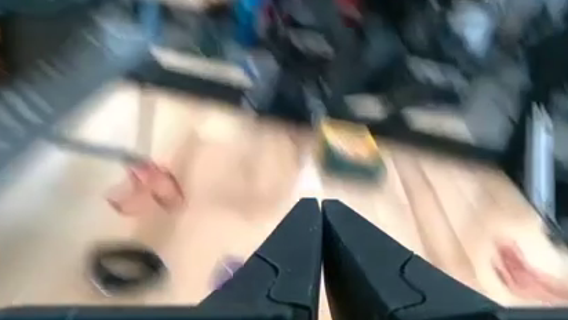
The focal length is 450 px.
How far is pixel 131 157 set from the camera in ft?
1.588

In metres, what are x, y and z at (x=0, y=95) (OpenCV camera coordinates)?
(-0.159, -0.036, 0.246)

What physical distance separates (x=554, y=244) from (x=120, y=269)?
496 millimetres

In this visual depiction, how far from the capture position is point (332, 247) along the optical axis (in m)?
0.088

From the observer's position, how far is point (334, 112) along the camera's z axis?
699 millimetres

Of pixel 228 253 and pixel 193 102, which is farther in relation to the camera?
pixel 193 102

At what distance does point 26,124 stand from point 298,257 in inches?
8.14

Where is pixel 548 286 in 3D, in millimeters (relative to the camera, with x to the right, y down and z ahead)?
(269, 128, 457)

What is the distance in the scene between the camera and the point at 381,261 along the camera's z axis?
73 mm

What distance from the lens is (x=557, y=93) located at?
2.105 feet

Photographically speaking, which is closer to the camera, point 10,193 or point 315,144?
point 10,193

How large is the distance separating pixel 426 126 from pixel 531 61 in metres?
0.178

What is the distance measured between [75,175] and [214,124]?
217 mm

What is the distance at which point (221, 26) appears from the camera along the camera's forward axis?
2243mm

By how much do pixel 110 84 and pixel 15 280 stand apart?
15.1cm

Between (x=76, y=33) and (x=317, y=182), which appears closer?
(x=76, y=33)

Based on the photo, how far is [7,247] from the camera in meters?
0.333

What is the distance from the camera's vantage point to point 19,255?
32.8 centimetres

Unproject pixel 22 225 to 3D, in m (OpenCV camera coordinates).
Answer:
(-0.210, 0.052, 0.357)

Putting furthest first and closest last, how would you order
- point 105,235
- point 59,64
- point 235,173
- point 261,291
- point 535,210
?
point 535,210
point 235,173
point 105,235
point 59,64
point 261,291

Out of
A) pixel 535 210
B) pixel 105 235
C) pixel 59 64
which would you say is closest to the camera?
pixel 59 64

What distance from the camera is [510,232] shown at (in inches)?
21.26

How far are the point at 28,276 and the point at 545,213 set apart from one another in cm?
61.1
